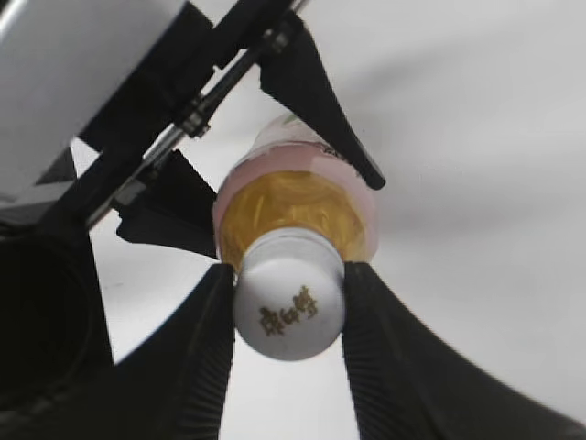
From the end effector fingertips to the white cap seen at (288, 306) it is 0.008 m.
